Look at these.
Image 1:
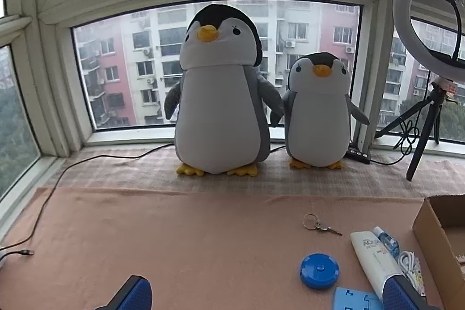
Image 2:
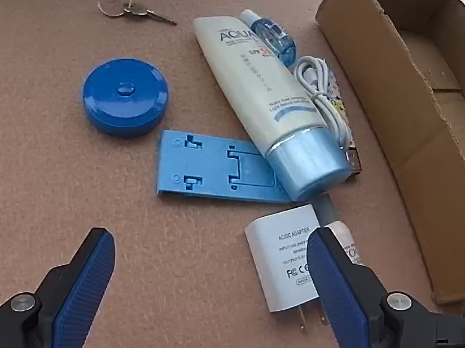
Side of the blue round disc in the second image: left.
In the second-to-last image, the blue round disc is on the right.
